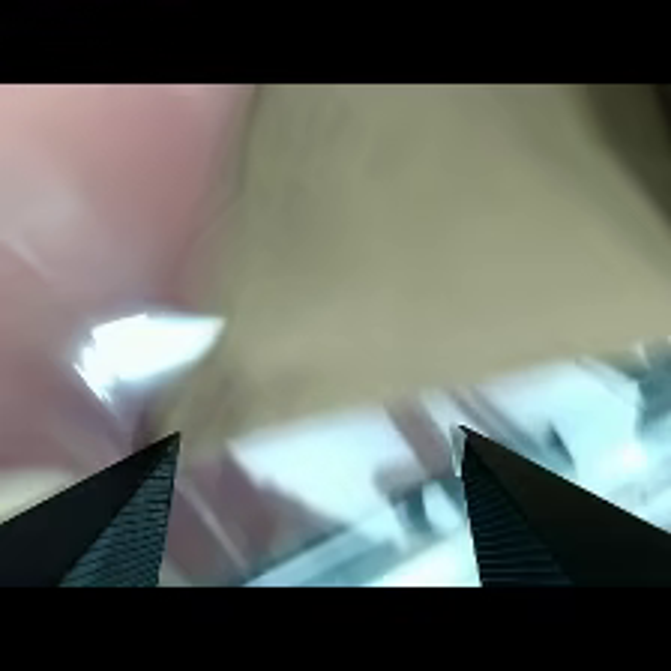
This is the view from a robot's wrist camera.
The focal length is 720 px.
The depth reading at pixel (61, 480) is 262 millimeters.
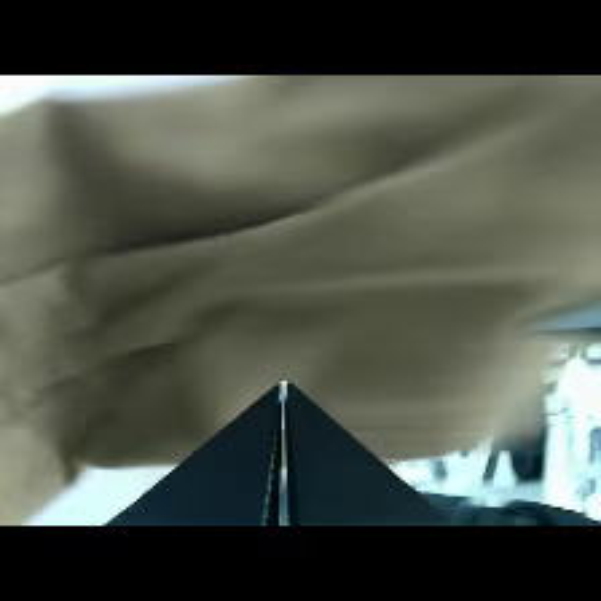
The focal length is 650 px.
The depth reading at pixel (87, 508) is 380 millimeters.
